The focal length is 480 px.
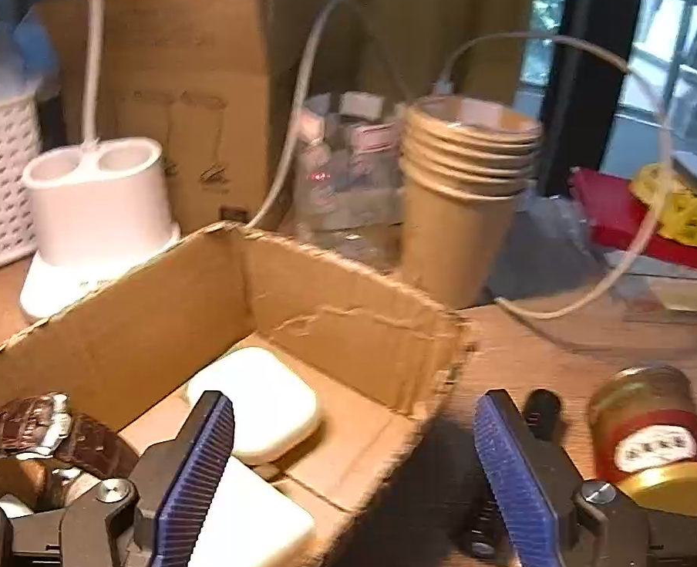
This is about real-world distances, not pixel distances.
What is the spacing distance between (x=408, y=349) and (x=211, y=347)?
0.10 m

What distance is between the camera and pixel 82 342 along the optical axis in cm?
16.6

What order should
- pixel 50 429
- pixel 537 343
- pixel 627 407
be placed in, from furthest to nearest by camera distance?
pixel 537 343 > pixel 627 407 > pixel 50 429

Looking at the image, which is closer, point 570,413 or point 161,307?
point 161,307

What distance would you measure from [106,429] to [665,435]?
7.86 inches

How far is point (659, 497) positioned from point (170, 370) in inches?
8.45

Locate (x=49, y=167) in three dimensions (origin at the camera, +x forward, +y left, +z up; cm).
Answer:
(25.0, 18.9, 7.2)

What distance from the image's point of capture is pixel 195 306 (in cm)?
21.2

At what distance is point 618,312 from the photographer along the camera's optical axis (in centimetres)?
28.6

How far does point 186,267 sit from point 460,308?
0.536 feet

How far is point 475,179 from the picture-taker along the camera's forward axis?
0.722 feet

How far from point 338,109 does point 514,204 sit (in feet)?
0.39

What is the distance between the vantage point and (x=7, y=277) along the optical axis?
266 mm

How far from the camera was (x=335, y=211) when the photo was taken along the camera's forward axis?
0.26m

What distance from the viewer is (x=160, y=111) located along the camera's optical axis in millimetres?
268

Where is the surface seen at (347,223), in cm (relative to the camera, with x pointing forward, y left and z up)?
(26.7, 0.1, 3.4)

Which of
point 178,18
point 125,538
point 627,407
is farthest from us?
point 178,18

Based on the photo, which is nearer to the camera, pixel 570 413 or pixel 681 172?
pixel 570 413

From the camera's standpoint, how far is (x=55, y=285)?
0.25 metres

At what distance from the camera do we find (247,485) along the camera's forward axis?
149 millimetres

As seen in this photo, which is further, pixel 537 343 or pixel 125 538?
pixel 537 343

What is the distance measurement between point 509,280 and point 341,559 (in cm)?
21.4

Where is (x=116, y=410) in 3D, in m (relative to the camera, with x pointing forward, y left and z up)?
(0.187, 0.103, -0.056)
